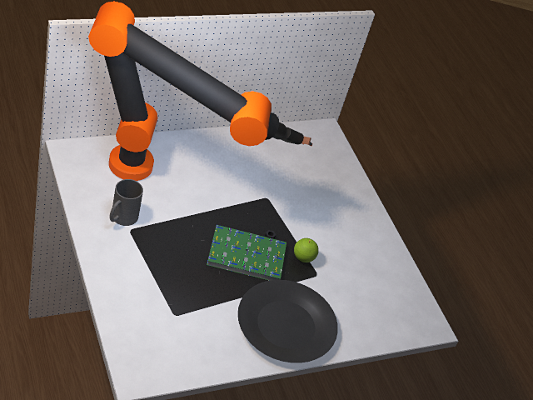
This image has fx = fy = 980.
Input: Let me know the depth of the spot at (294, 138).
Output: The camera is 263 cm from the spot at (294, 138).
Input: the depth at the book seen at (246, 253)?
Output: It's about 269 cm away.
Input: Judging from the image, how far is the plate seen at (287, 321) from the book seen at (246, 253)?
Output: It's about 23 cm.
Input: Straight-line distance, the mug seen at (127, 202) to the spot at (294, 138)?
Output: It comes to 48 cm.
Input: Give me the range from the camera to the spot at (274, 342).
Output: 252 cm, roughly.
